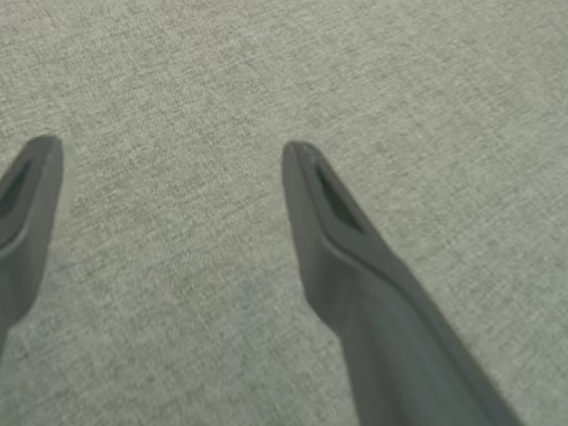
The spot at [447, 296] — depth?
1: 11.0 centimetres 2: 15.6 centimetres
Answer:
2
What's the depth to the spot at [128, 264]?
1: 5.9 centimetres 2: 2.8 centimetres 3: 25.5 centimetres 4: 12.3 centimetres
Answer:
4
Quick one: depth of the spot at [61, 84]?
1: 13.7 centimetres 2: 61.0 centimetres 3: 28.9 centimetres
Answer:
1
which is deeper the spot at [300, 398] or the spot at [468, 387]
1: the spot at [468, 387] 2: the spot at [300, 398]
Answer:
2
